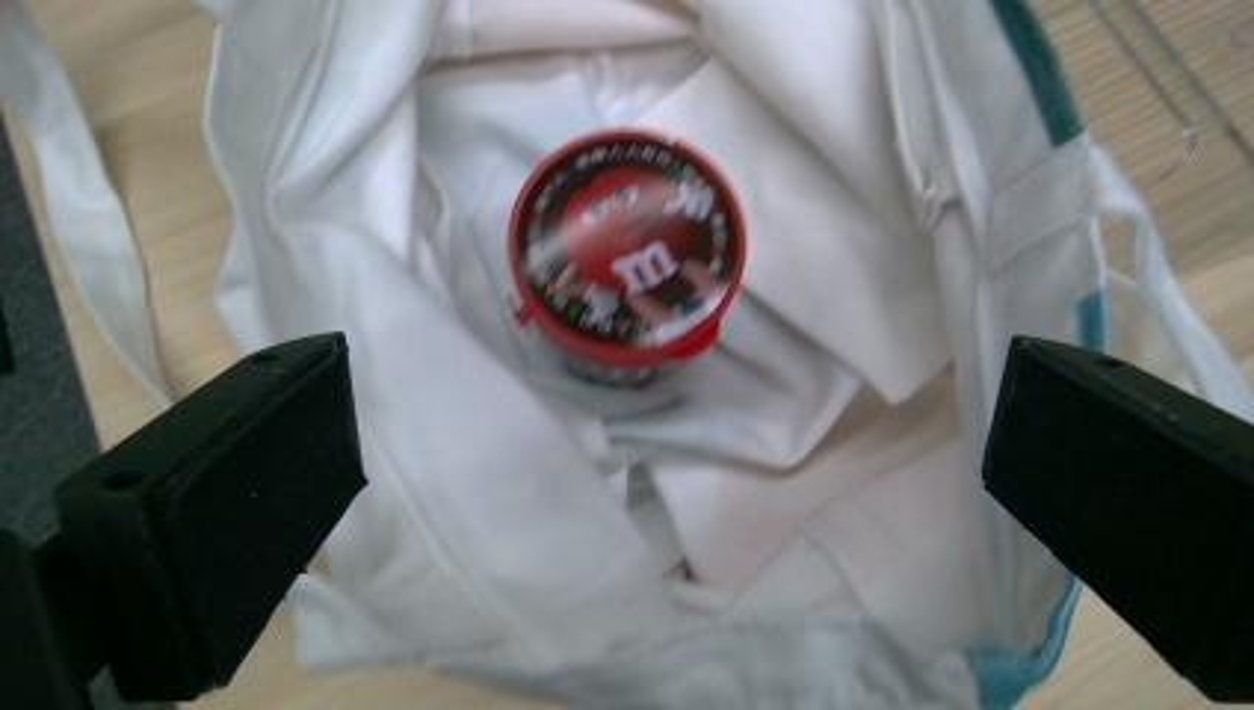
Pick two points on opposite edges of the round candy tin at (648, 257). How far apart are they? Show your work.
Physical span ≈ 6.1 cm
Opposite edges: (513, 257), (743, 257)
Span in pixels = 743 - 513 = 230 px
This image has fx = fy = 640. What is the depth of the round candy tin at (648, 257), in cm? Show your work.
Distance from the camera = focal length × physical span / span in pixels = 640 × 6.1 / 230 = 17.0 cm
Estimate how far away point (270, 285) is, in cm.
18.0
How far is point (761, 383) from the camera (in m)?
0.24
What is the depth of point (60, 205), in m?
0.25
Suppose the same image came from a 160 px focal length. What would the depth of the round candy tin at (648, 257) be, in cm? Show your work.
Distance from the camera = focal length × physical span / span in pixels = 160 × 6.1 / 230 = 4.2 cm
